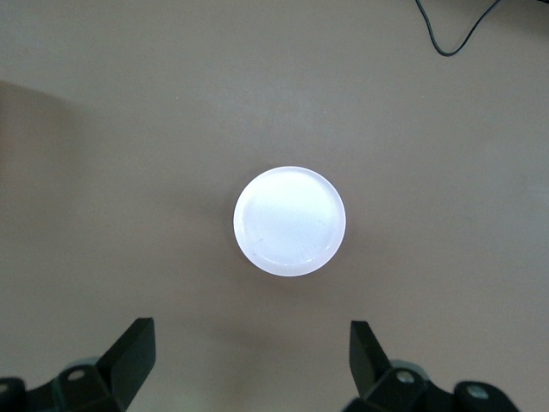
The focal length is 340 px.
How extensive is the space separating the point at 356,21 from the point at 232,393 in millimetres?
678

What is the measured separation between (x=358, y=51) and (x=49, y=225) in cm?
59.5

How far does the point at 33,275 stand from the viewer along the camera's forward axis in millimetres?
588

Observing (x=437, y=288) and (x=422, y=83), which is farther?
(x=437, y=288)

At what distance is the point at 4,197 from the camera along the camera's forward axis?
0.57 m

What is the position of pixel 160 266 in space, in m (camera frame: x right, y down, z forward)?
(-0.200, 0.106, 0.584)

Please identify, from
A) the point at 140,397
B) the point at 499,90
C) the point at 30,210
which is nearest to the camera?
the point at 499,90

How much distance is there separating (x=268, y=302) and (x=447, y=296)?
0.32m

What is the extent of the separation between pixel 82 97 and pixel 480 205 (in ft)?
2.26

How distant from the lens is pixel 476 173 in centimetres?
55.5

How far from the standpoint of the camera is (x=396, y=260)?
57.7 centimetres

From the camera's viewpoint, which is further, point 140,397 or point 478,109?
point 140,397

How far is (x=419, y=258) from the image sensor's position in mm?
576

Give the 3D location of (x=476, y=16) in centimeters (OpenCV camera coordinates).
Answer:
(32.1, -30.0, 52.2)

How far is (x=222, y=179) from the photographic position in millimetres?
562

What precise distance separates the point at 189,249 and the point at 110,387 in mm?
475

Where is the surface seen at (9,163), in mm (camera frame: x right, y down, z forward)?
(-447, -71, 561)

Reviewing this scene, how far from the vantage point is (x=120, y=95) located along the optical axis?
1.787ft

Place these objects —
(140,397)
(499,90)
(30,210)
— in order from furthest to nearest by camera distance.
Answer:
(140,397) → (30,210) → (499,90)

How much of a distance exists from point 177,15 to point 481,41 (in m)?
0.49

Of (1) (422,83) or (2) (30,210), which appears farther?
(2) (30,210)

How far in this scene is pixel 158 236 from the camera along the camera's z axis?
1.892ft

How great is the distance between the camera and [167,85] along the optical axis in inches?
21.33
